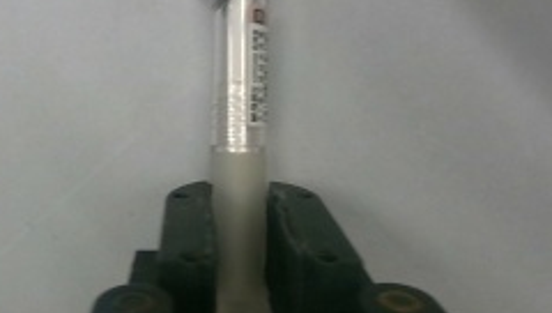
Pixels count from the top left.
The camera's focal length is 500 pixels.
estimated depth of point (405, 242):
11.4 cm
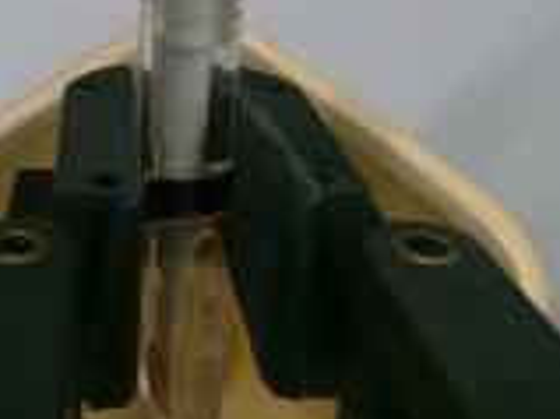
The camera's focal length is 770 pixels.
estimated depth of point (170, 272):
9.9 cm
